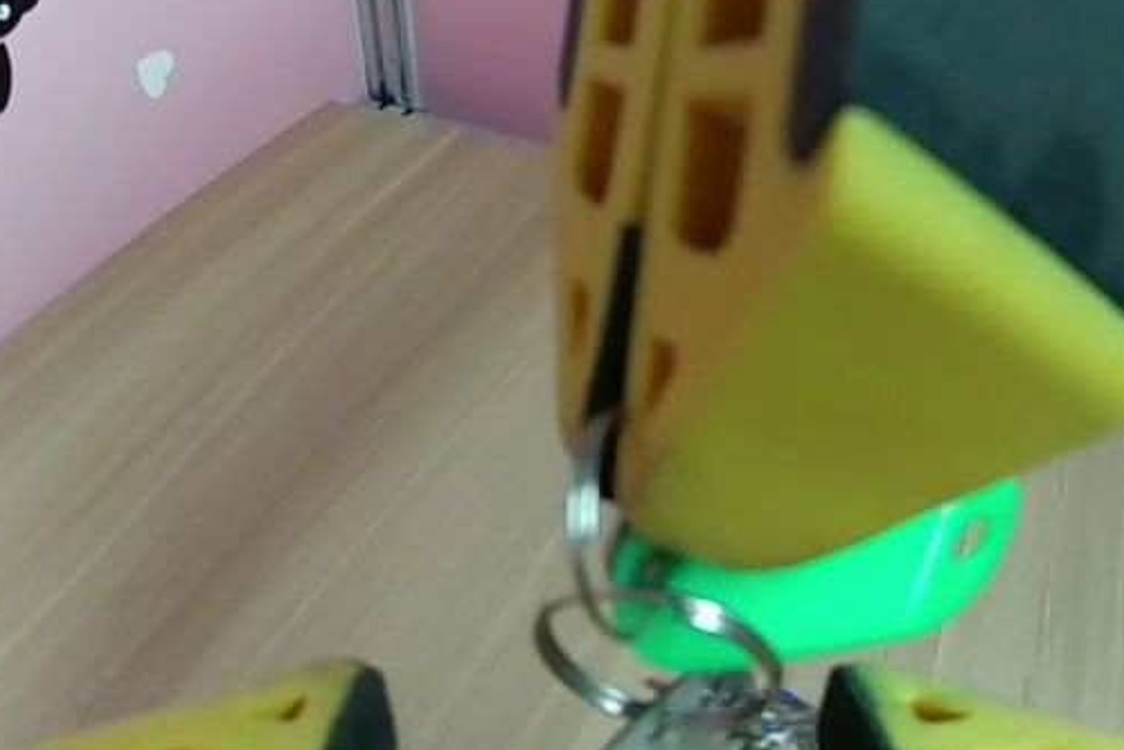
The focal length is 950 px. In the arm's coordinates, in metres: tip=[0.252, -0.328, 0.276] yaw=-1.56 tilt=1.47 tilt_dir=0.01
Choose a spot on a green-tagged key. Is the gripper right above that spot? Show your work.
Green-tagged key: pixel (875, 586)
Where the gripper would land: (626, 706)
Error right in the image ≈ 0.023 m
Error up in the image ≈ 0.000 m
Image right, in the arm's axes = (cos(yaw), sin(yaw)) = (cos(-1.56), sin(-1.56)) = (0.011, -1.000)
Image up, in the arm's axes = (-sin(yaw), cos(yaw)) = (1.000, 0.011)
Move = error right × image right + error up × image up = 0.023 × (0.011, -1.000) + 0.000 × (1.000, 0.011) = (0.000, -0.023) m
Target = tip + move = (0.252, -0.328) + (0.000, -0.023) = (0.252, -0.351) m
Distance to move = √(0.000² + (-0.023)²) = 0.023 m
Lined up (within 0.02 m)? 0.023 ≥ 0.02, so no
